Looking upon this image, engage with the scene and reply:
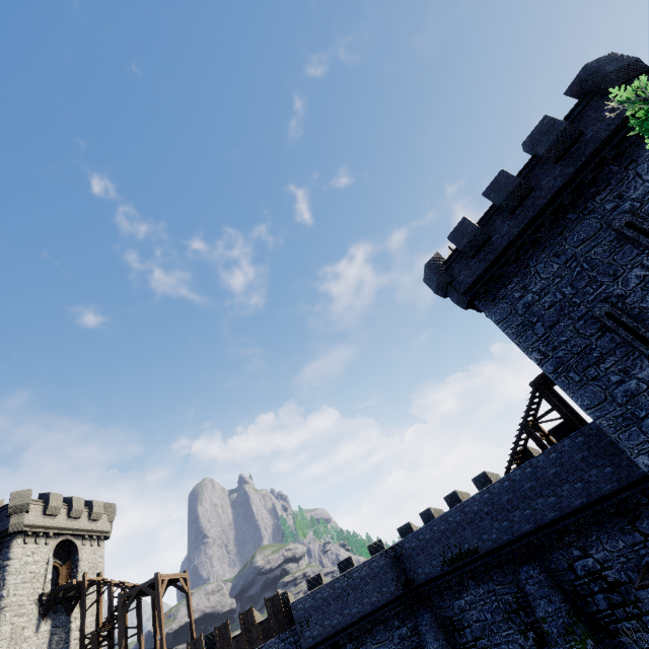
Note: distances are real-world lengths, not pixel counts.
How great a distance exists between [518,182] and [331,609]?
28068 millimetres

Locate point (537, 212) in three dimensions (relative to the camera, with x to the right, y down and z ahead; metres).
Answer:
(9.56, -5.02, 14.53)

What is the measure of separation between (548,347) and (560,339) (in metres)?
0.57

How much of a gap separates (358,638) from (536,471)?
1616 centimetres

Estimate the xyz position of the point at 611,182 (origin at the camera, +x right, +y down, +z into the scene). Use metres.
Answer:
(11.52, -5.71, 13.00)

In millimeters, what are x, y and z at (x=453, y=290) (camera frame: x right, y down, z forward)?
(6873, -1806, 17250)

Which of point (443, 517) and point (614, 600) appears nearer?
point (614, 600)

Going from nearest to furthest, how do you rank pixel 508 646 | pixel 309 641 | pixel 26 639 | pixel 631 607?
pixel 631 607 → pixel 508 646 → pixel 309 641 → pixel 26 639

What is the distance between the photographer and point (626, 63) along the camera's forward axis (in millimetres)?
12570

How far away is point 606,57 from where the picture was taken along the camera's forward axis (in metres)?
13.1

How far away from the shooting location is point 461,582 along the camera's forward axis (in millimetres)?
19500

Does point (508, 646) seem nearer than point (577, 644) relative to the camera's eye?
No

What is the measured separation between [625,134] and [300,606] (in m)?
31.5

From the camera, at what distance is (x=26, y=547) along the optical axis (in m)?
26.7

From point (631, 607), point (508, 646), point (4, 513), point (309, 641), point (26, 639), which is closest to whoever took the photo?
point (631, 607)

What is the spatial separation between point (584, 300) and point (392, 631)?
23.1 m

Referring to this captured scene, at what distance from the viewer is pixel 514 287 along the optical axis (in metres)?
15.5

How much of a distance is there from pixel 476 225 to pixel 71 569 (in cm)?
4355

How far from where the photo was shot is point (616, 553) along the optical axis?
572 inches

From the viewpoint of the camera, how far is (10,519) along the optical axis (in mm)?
26422

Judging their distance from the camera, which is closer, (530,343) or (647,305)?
(647,305)

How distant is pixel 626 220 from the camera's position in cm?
1246

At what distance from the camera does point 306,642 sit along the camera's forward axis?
21.3 metres
